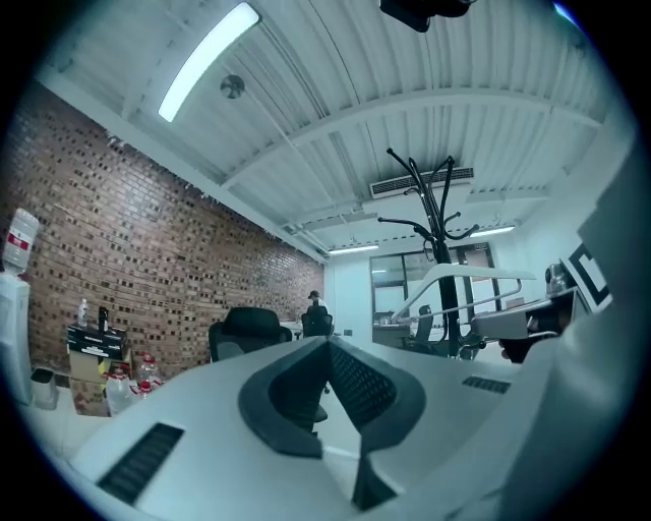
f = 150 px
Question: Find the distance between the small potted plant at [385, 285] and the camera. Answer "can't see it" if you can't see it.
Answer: can't see it

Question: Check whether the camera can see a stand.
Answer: yep

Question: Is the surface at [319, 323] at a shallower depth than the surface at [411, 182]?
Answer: nope

